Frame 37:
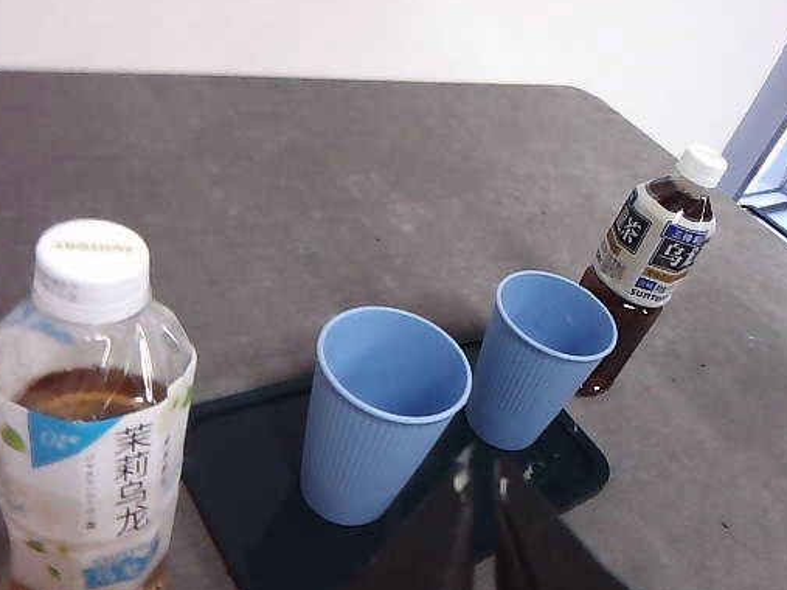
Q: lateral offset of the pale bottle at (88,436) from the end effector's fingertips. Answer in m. 0.125 meters to the left
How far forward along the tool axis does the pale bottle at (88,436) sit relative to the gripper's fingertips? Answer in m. About 0.088 meters
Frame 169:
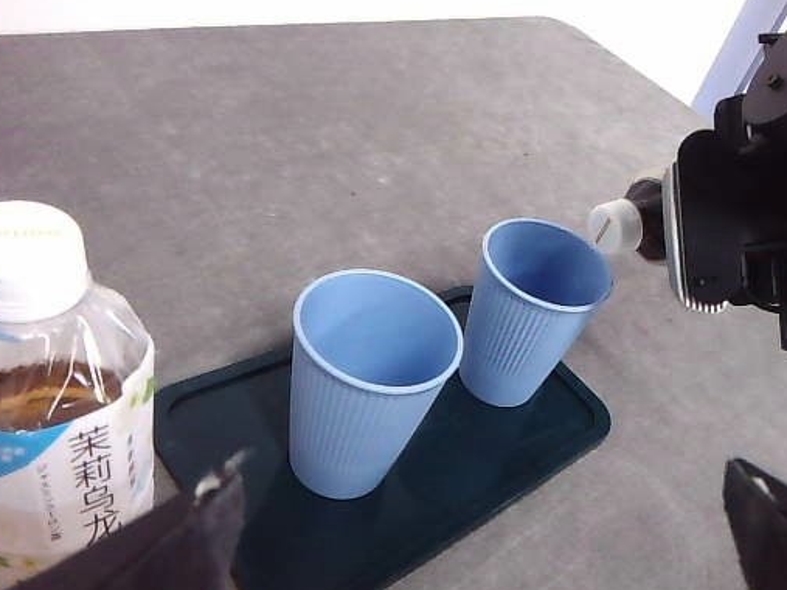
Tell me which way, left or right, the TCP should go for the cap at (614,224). Right
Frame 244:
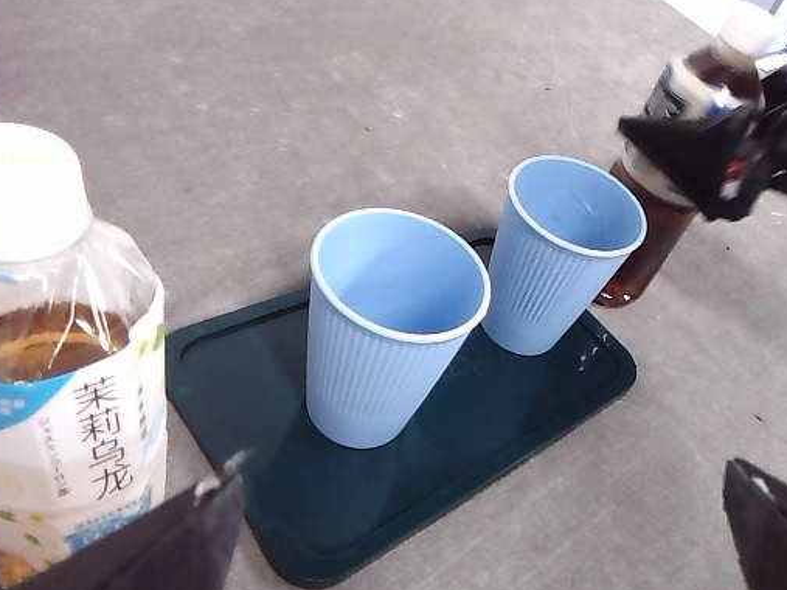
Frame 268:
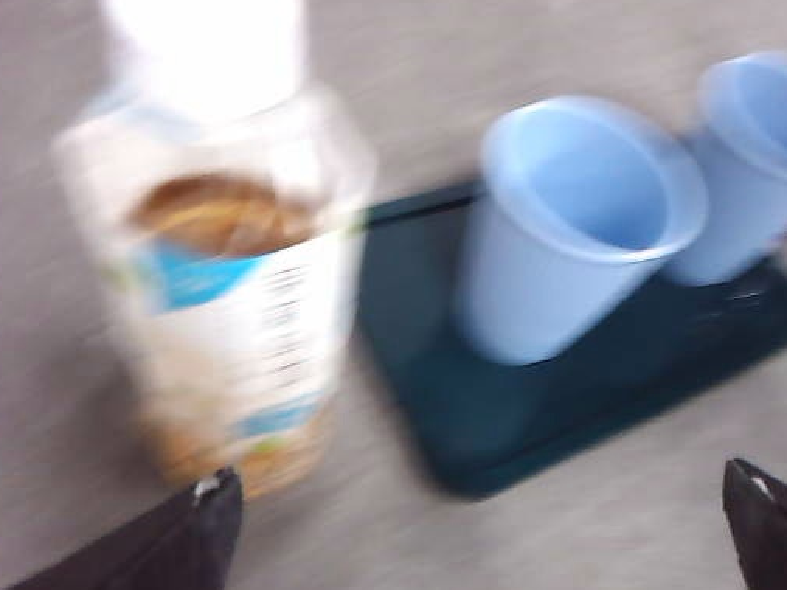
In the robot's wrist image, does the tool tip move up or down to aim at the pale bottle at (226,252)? Up
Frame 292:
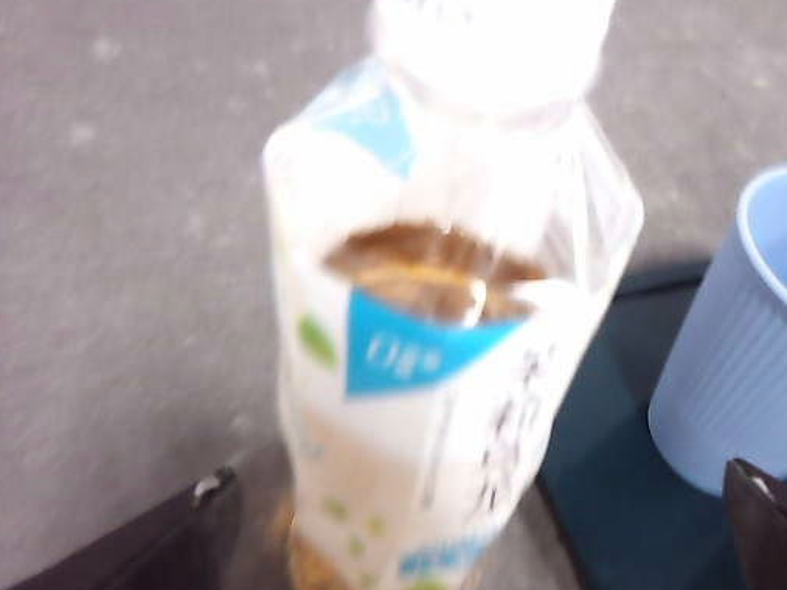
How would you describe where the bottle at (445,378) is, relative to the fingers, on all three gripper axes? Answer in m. 0.007 meters to the left, 0.024 meters up and 0.007 meters back
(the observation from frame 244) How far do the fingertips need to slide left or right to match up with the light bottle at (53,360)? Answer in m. 0.109 meters to the left
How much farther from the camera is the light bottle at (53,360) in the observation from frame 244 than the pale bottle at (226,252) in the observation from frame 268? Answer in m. 0.027 meters
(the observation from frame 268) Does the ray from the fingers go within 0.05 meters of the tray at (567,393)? No
